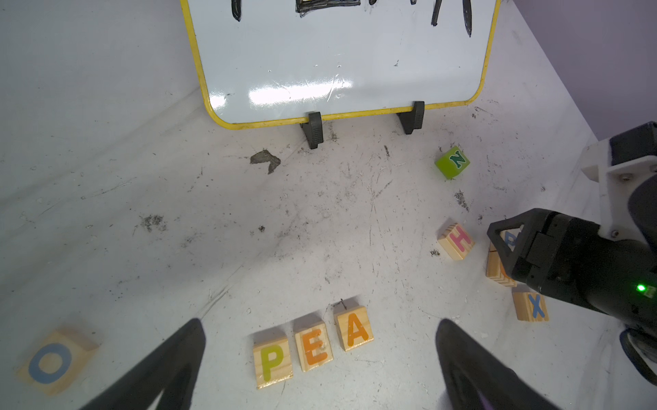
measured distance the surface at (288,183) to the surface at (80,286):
197 mm.
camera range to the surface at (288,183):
259 mm.
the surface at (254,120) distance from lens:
243 mm.
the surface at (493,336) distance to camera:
265 mm.
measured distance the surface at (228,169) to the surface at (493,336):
348 mm.
